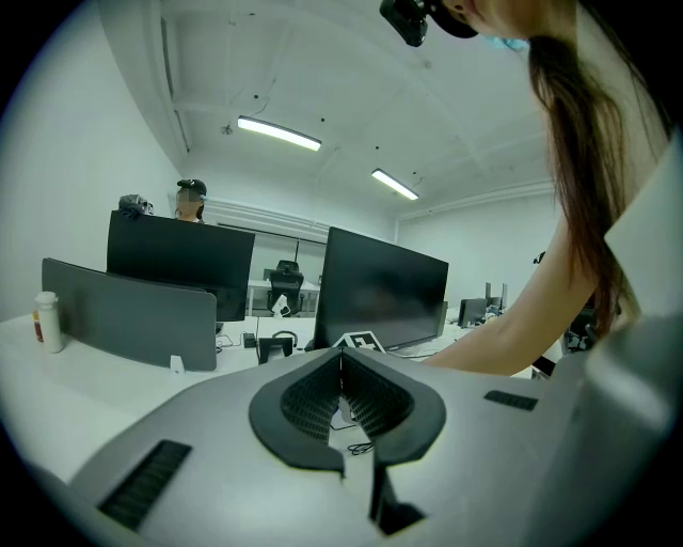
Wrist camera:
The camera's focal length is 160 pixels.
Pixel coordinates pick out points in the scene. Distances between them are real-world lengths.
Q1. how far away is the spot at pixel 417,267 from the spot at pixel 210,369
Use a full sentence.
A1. Taking depth into account, the spot at pixel 210,369 and the spot at pixel 417,267 are 30.0 in apart.

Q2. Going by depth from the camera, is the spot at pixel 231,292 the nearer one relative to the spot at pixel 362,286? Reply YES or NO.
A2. NO.

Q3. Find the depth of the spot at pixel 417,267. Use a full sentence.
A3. The camera sees the spot at pixel 417,267 at a depth of 21.8 in.

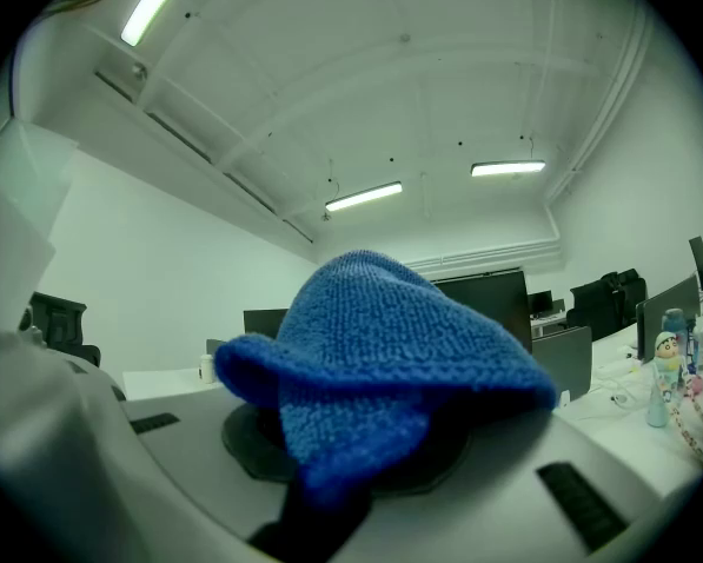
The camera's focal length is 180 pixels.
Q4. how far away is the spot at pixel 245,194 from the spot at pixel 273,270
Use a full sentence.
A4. Taking depth into account, the spot at pixel 273,270 and the spot at pixel 245,194 are 55.0 in apart.

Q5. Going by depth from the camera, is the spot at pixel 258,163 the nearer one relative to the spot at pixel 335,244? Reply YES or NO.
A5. YES.

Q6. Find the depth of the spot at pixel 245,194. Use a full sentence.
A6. The camera sees the spot at pixel 245,194 at a depth of 101.4 in.

